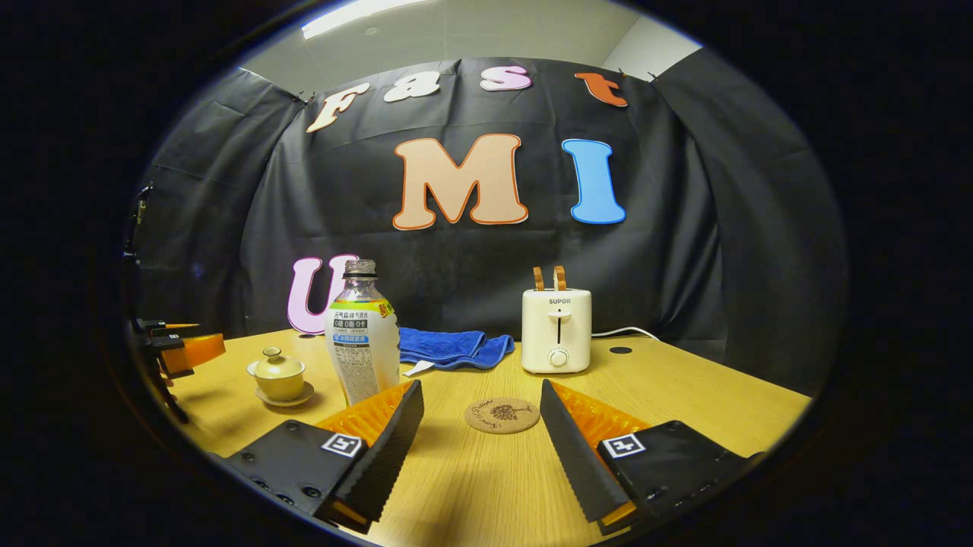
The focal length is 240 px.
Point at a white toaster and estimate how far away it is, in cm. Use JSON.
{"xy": [556, 335], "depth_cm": 40.3}
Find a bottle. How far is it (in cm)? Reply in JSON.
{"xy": [362, 321], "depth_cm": 16.8}
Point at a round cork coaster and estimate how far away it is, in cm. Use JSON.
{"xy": [502, 415], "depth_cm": 27.0}
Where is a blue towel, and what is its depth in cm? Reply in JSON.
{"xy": [447, 348], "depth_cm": 51.0}
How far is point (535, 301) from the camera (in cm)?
42.3
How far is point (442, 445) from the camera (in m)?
0.204
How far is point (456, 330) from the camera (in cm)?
68.0
